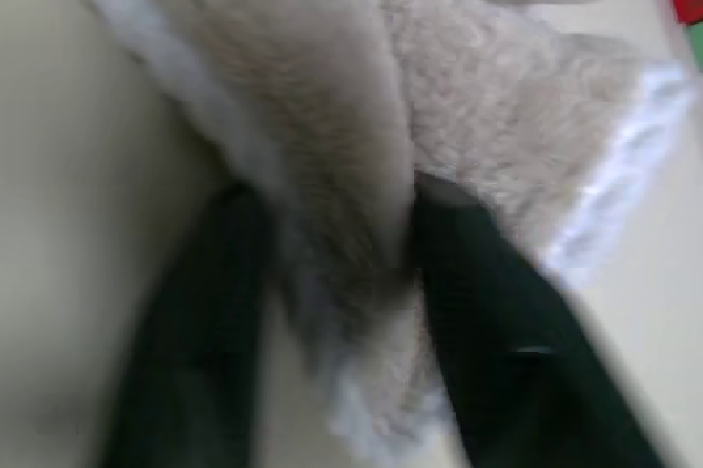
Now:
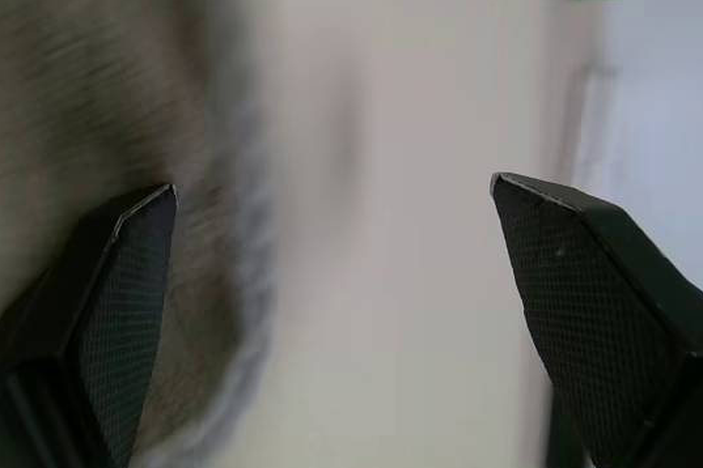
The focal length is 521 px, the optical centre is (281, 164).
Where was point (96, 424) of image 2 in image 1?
on the gripper
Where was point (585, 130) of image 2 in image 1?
out of view
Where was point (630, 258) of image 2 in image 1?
on the gripper
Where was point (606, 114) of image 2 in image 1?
out of view
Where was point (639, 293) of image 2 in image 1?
on the gripper
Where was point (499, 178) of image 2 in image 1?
on the gripper
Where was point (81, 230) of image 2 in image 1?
on the gripper
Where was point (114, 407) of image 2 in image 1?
on the gripper
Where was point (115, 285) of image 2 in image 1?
on the gripper
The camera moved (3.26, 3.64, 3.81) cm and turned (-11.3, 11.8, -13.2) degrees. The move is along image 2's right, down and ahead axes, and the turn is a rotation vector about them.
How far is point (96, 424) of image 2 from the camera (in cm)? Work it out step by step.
Same point in image 1: it moves with the camera, so can't triangulate
Depth by eye ≈ 6.1 cm
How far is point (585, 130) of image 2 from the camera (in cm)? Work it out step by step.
Same point in image 1: out of view, so can't triangulate
Depth by eye ≈ 42.1 cm
